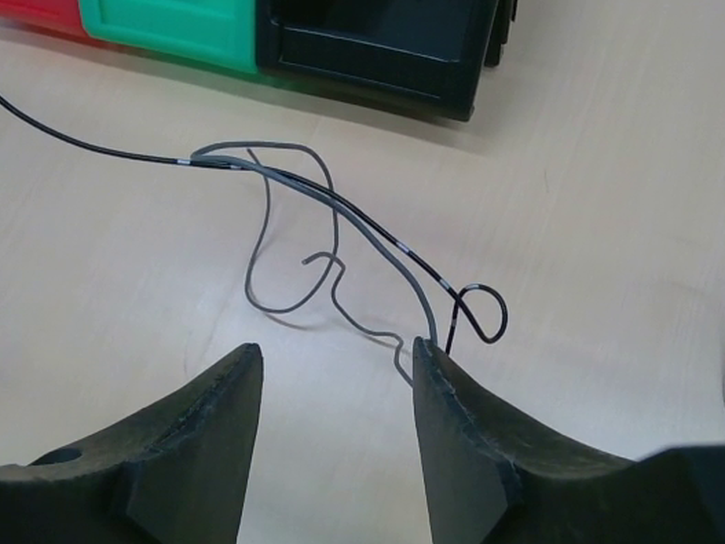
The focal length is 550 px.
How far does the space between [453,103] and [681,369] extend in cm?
15.8

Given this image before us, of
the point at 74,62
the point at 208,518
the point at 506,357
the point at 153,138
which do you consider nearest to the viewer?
the point at 208,518

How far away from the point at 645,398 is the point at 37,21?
40.3 cm

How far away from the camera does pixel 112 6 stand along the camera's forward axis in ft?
1.02

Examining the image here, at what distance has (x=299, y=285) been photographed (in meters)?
0.28

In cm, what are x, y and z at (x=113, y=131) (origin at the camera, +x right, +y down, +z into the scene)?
(-15.4, -8.7, 33.4)

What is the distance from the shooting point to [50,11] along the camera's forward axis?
332mm

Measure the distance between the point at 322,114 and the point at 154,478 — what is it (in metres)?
0.27

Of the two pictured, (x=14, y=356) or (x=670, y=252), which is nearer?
(x=670, y=252)

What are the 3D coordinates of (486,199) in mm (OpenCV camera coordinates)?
(63, -37, 278)

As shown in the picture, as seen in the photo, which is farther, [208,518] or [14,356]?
[14,356]

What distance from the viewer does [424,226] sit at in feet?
0.91

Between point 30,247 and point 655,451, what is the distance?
0.34 m

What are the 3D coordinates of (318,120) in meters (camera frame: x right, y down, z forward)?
(-0.025, -0.086, 0.312)

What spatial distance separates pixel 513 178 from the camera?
279 mm

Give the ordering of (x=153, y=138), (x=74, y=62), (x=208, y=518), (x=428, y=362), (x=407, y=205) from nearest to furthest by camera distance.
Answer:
(x=208, y=518), (x=428, y=362), (x=407, y=205), (x=153, y=138), (x=74, y=62)

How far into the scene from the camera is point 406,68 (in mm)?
266

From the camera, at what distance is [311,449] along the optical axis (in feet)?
0.81

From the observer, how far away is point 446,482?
0.10 metres

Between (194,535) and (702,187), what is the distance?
271mm

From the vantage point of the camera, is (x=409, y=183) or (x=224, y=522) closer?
(x=224, y=522)

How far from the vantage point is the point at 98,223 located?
1.024 ft

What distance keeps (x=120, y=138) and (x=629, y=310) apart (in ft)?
0.98
